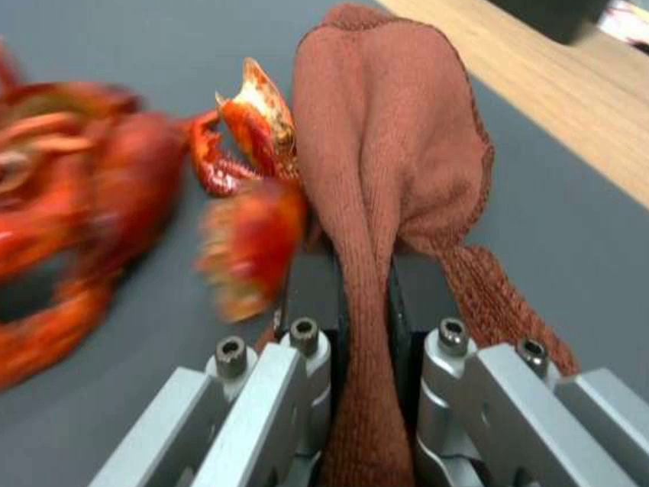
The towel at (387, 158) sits 12 centimetres from the camera.
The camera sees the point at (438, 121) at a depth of 14 centimetres.
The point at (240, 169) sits 15 centimetres from the camera.
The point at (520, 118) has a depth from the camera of 23 centimetres.
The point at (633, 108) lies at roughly 28 centimetres from the camera.
